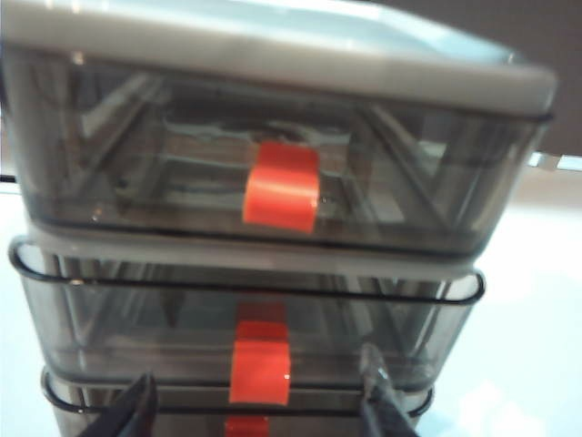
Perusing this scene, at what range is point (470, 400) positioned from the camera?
218 millimetres

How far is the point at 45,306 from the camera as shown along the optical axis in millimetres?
125

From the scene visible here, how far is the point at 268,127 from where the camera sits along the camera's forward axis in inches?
4.22

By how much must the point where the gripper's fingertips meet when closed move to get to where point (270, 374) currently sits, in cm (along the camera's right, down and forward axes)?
(0.1, 0.6, 2.3)

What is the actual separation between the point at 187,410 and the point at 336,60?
12.1cm

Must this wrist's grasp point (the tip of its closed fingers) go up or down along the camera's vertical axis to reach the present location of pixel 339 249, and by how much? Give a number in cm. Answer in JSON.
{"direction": "up", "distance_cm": 2.9}

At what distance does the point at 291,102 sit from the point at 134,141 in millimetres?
41

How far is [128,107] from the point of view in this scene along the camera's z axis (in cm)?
10.1

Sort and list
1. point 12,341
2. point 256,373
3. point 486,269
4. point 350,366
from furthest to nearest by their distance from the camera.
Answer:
point 486,269
point 12,341
point 350,366
point 256,373

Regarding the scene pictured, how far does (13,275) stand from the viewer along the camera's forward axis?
24.9 cm

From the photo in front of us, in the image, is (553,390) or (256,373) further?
(553,390)

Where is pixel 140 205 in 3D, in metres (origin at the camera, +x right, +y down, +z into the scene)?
(-0.042, -0.004, 0.111)

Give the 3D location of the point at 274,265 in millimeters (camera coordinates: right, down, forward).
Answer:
(-7, 13, 120)

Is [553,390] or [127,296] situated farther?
[553,390]

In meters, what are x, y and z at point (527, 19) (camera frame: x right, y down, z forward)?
(0.235, -0.205, 0.424)

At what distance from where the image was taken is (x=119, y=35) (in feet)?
0.306

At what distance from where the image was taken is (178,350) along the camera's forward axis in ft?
0.444

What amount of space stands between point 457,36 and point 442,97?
37.0cm

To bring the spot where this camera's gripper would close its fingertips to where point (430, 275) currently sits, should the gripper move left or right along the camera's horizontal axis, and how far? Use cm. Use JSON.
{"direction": "right", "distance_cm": 4.9}

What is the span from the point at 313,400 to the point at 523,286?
23.9cm

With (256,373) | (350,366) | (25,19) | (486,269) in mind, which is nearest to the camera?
(25,19)

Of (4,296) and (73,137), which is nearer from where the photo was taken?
(73,137)

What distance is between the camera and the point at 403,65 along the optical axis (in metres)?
0.104

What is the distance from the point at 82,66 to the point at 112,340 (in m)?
0.082

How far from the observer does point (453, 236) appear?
0.410 ft

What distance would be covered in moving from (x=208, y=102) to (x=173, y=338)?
0.076 m

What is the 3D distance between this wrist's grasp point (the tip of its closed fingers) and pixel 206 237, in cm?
4.2
